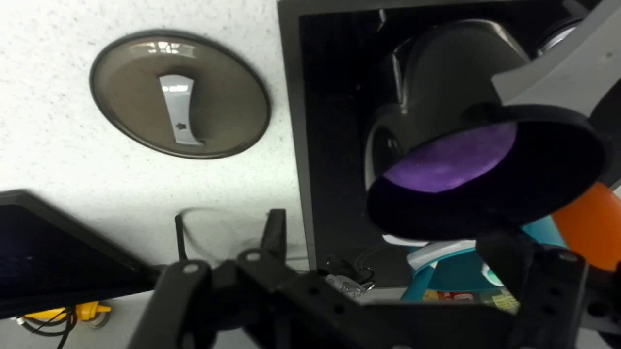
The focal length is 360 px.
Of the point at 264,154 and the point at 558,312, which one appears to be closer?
the point at 558,312

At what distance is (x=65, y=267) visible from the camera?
427 mm

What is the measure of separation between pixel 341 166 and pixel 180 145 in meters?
0.128

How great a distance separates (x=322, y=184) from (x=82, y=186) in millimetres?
217

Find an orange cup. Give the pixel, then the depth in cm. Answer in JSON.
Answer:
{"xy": [592, 223], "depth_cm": 30.0}

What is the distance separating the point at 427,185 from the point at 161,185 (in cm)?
23.2

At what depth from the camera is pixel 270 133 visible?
270 mm

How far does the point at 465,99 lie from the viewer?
0.490ft

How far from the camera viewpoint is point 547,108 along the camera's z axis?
0.137 m

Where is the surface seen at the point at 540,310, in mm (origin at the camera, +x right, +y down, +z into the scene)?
(54, 32, 84)

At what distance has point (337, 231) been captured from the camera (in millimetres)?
402

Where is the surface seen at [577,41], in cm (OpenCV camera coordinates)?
(8.9, -4.5, 12.0)

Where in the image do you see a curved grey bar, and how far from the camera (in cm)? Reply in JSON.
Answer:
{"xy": [178, 111], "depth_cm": 22.1}

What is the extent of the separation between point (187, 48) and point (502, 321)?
19.4 cm

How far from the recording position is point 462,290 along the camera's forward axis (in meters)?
0.320

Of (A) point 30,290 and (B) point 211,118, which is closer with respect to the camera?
(B) point 211,118

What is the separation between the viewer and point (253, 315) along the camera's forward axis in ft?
0.383

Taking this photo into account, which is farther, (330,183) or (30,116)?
(330,183)

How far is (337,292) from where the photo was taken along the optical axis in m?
0.092

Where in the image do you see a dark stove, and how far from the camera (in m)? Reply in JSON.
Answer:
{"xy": [334, 170], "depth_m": 0.302}
